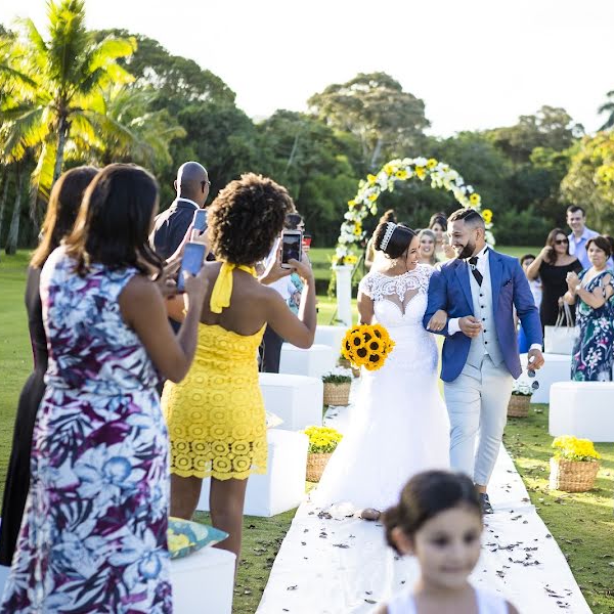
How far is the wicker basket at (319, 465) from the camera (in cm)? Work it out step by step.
Edge pixels: (316, 453), (316, 482)
Physical span ≈ 24.3 cm
Apparent span = 482 − 453 = 29 px
Focal length ≈ 1030 px
Distance = focal length × physical span ÷ apparent span = 1030 × 24.3 ÷ 29 = 863.1 cm
